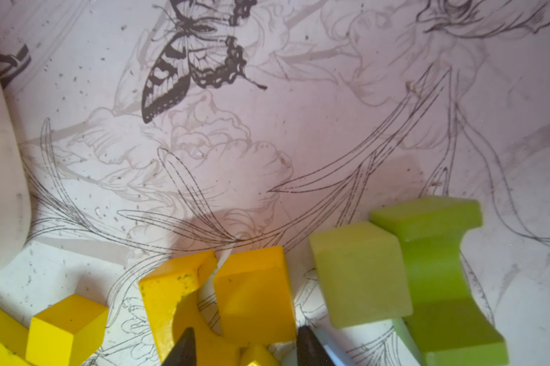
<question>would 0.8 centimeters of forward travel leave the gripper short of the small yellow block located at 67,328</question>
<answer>Yes.</answer>
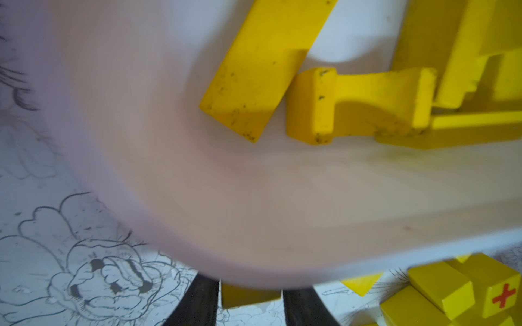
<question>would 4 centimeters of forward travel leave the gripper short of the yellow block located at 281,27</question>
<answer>No.</answer>
